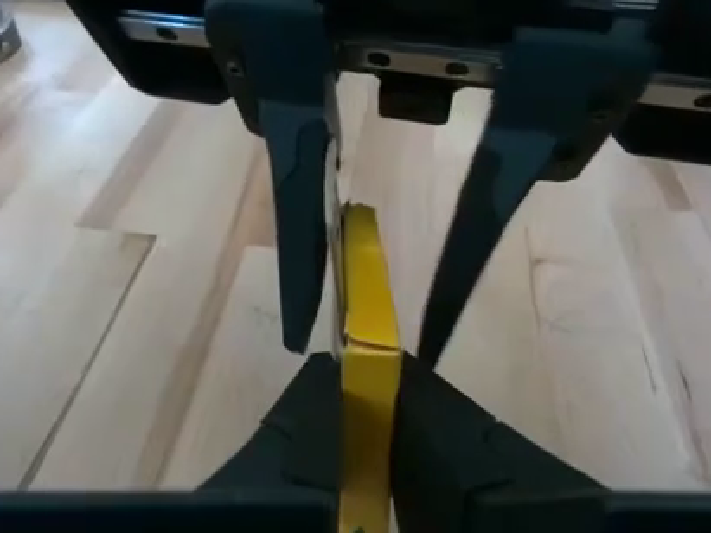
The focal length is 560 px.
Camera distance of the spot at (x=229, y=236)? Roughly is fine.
Approx. 269 mm
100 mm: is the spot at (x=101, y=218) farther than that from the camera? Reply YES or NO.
YES
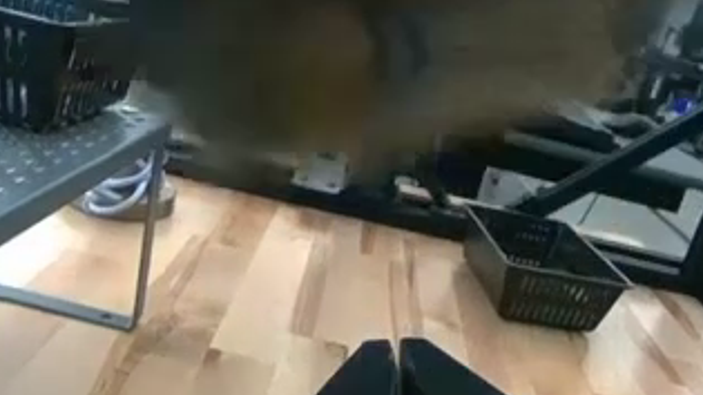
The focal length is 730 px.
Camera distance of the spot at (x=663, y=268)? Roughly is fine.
Approx. 779 mm
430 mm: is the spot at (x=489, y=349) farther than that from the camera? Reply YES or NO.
YES
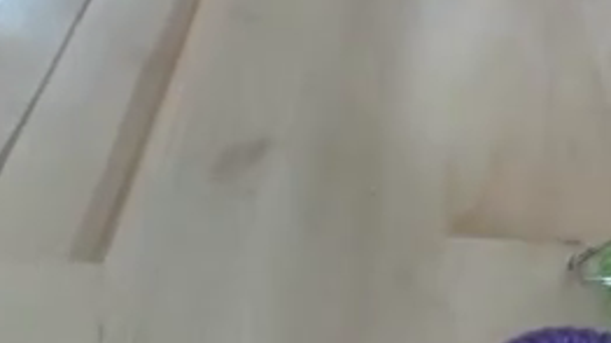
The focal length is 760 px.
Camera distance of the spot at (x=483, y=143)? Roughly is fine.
Approx. 218 mm
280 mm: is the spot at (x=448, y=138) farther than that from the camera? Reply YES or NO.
NO
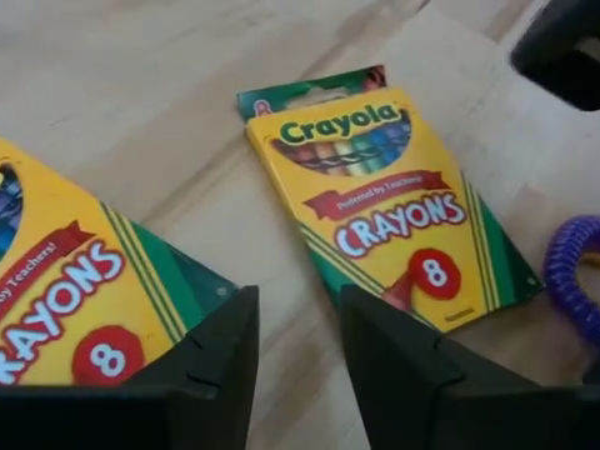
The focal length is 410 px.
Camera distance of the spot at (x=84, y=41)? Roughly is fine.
Approx. 167 mm
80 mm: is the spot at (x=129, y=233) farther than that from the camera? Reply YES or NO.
YES
